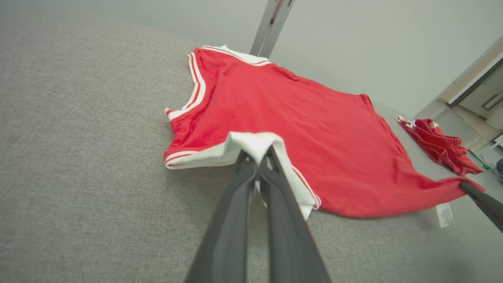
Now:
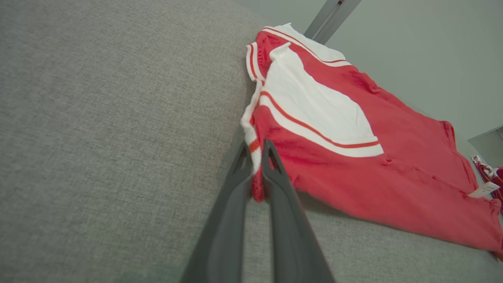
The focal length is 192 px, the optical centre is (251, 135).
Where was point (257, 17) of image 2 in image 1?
[195, 42]
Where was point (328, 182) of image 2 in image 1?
[246, 127]
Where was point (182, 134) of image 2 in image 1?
[140, 107]
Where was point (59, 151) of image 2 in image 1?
[62, 119]
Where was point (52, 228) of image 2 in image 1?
[62, 154]
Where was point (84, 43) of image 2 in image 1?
[70, 66]
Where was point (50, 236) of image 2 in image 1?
[61, 158]
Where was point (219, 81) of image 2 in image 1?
[165, 80]
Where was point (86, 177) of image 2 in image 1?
[80, 130]
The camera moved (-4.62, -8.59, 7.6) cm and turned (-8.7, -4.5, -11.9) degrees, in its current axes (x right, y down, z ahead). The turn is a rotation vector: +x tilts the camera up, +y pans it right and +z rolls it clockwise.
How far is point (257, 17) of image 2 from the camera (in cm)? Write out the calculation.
In image 1: (195, 42)
Lens distortion: small
With the camera's turn undone = (195, 42) rotated by (8.7, 4.5, 11.9) degrees = (231, -4)
Disparity in x = 231 − 257 = -26 px
Pixels from centre = 231 − 251 = -20 px
Depth = (focal length × move right − pixels from centre × move ahead) ÷ disparity = (192 × (-4.62) − (-20) × 7.6) ÷ (-26) = (-887.04 − (-152)) ÷ (-26) = -735.04 ÷ (-26) = 28.3 cm
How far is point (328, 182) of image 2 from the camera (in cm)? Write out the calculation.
In image 1: (246, 127)
Lens distortion: small
With the camera's turn undone = (246, 127) rotated by (8.7, 4.5, 11.9) degrees = (266, 98)
Disparity in y = 98 − 182 = -84 px
Pixels from centre = 98 − 135 = -37 px
Depth = (focal length × move down − pixels from centre × move ahead) ÷ disparity = (192 × (-8.59) − (-37) × 7.6) ÷ (-84) = (-1649.28 − (-281.2)) ÷ (-84) = -1368.08 ÷ (-84) = 16.3 cm
